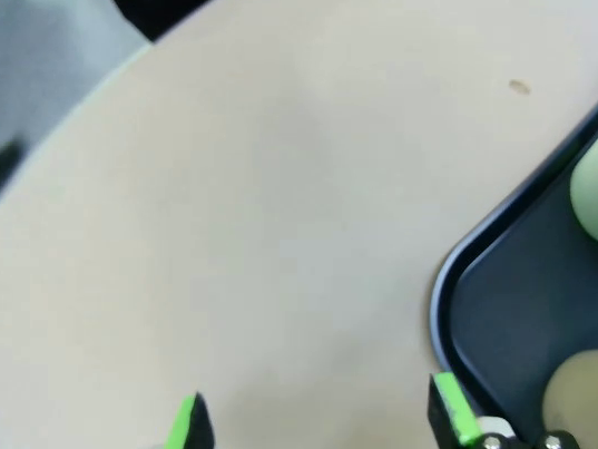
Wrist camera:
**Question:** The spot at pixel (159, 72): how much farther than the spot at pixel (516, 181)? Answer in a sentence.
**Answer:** Compared with the spot at pixel (516, 181), the spot at pixel (159, 72) is farther from the lens by 0.073 m.

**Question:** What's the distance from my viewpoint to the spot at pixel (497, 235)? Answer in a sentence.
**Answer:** The camera depth at the spot at pixel (497, 235) is 0.235 m.

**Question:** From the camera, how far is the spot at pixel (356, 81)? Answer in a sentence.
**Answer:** Measured from the camera, the spot at pixel (356, 81) is 0.278 m away.

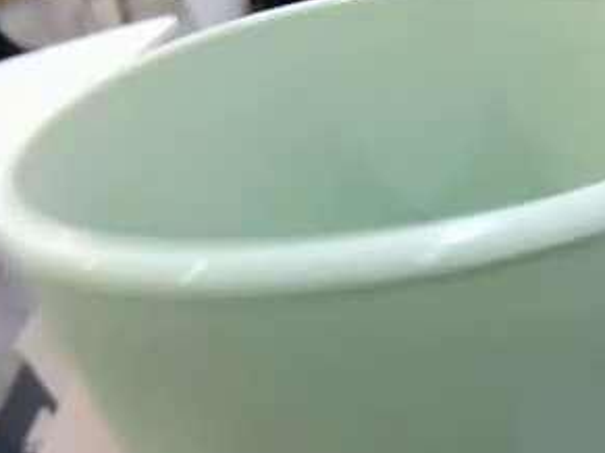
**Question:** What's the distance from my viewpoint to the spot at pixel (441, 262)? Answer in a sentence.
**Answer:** The camera depth at the spot at pixel (441, 262) is 0.049 m.

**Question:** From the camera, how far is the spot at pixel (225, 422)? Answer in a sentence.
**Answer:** Measured from the camera, the spot at pixel (225, 422) is 0.058 m away.

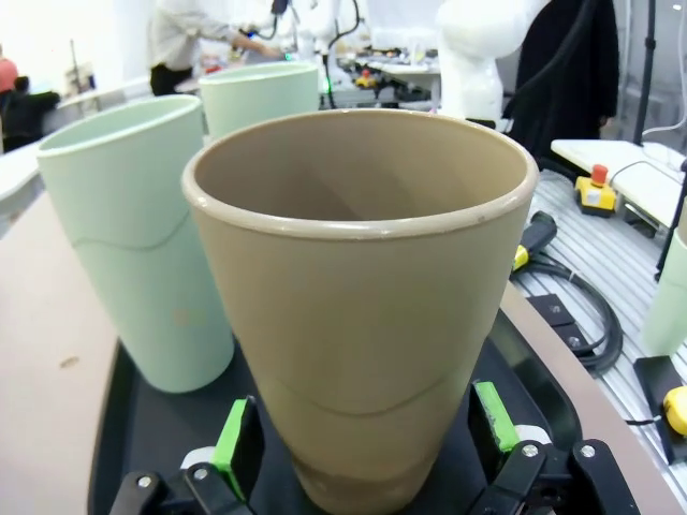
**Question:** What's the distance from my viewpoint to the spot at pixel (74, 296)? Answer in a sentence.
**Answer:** The camera depth at the spot at pixel (74, 296) is 0.306 m.

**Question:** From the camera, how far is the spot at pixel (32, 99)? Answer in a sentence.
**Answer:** Measured from the camera, the spot at pixel (32, 99) is 2.594 m away.

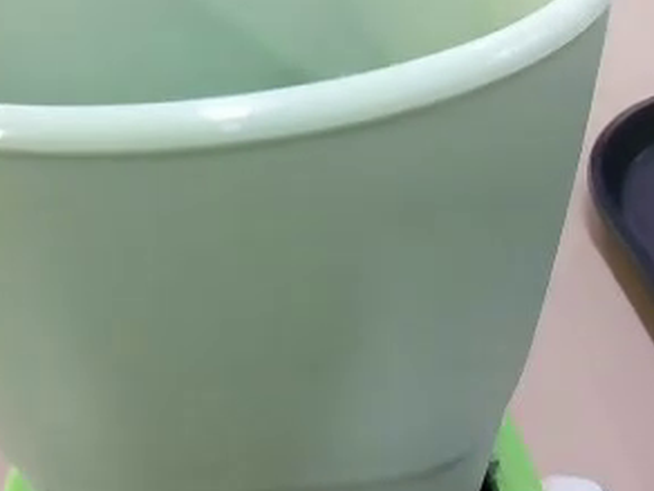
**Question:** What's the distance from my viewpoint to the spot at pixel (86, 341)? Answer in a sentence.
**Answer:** The camera depth at the spot at pixel (86, 341) is 0.062 m.

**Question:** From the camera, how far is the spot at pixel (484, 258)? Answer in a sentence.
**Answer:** Measured from the camera, the spot at pixel (484, 258) is 0.068 m away.

